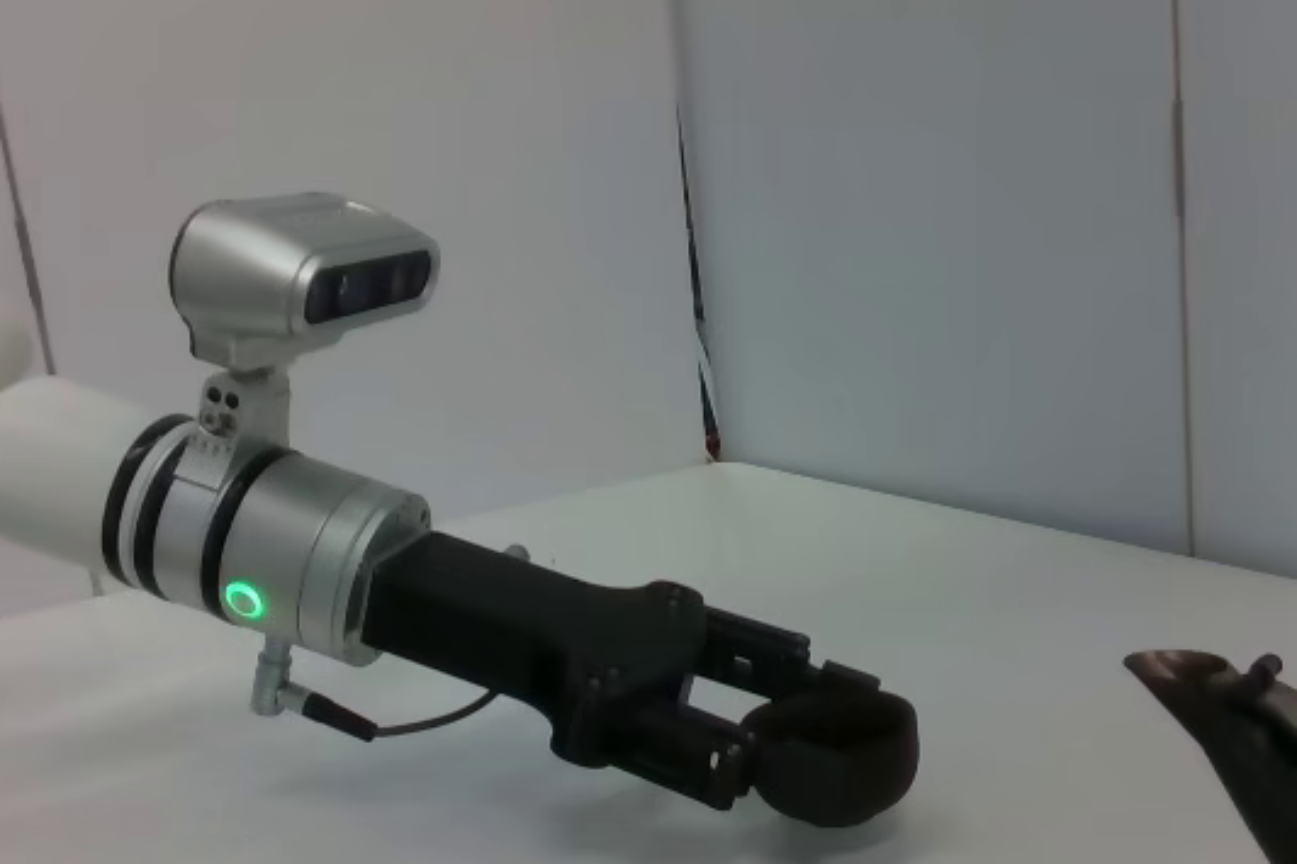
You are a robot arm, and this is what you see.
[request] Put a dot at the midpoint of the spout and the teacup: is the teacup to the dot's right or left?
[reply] Left
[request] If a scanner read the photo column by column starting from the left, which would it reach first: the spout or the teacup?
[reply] The teacup
